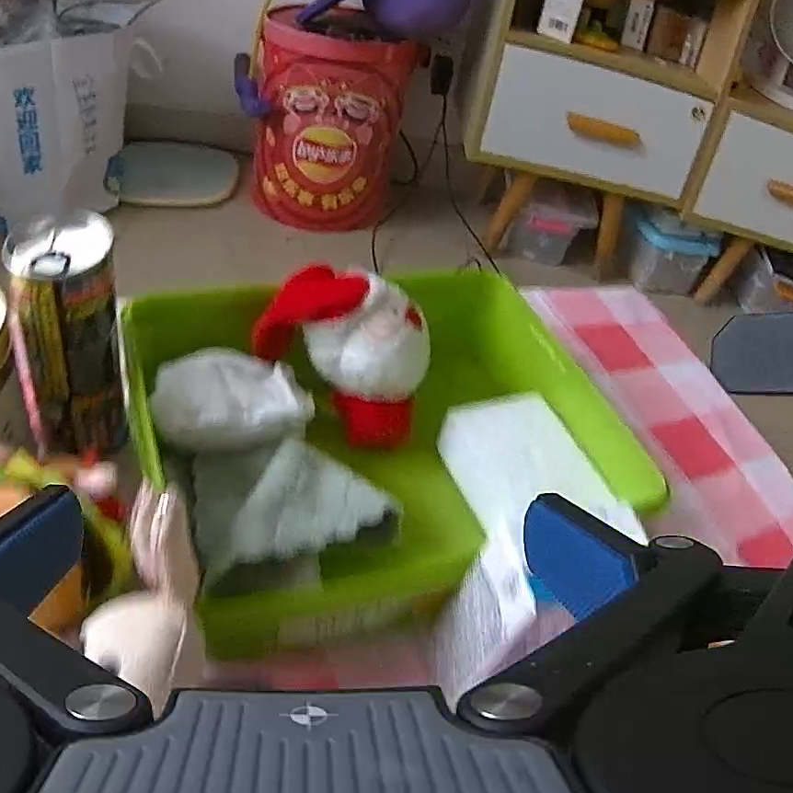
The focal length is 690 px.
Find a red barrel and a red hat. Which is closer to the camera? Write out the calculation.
Red barrel: pixel (321, 157), depth ≈ 109.9 cm
Red hat: pixel (316, 294), depth ≈ 37.0 cm
Comparison: 37.0 < 109.9
Closer: red hat
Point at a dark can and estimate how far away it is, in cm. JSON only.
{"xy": [61, 261], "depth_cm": 29.8}
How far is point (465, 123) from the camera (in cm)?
106.6
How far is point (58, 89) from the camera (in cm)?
96.8
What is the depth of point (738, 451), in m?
0.436
